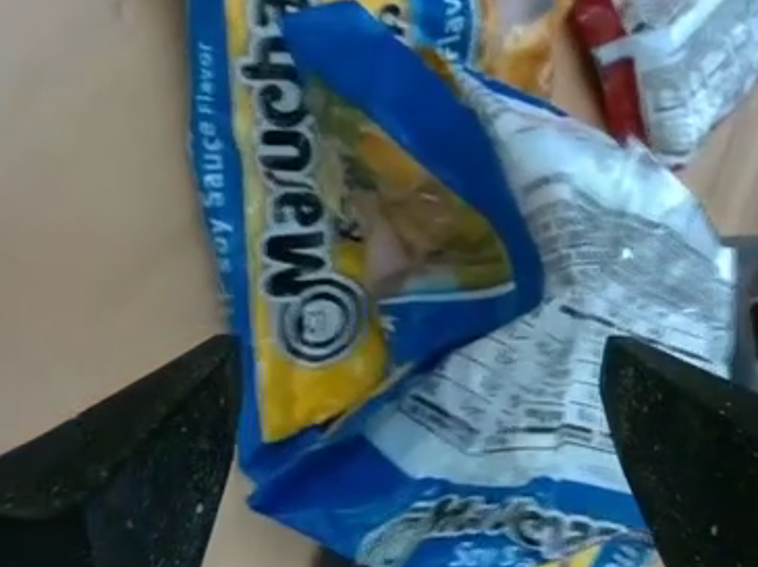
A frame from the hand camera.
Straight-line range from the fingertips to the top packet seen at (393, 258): 2.0 in.
